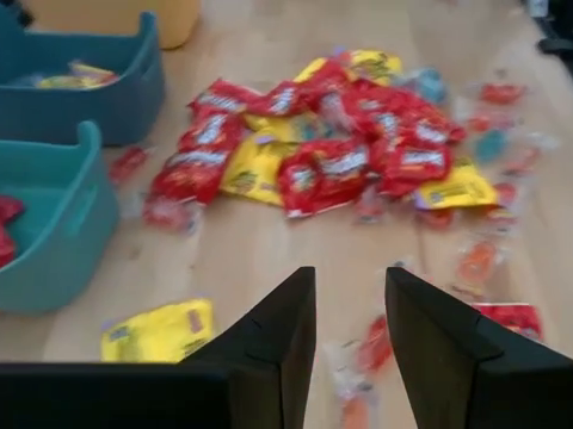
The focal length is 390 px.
Prompt: Which edge should a side-to-side scan start from, right or left, if the red packet located at <516, 316> is meant to come ahead of the yellow packet located at <164, 334>?
Response: right

Prompt: Suppose a straight sweep across the picture passes the yellow packet located at <164, 334> and then the red packet located at <516, 316>. Does it end on the left or right side?
Response: right

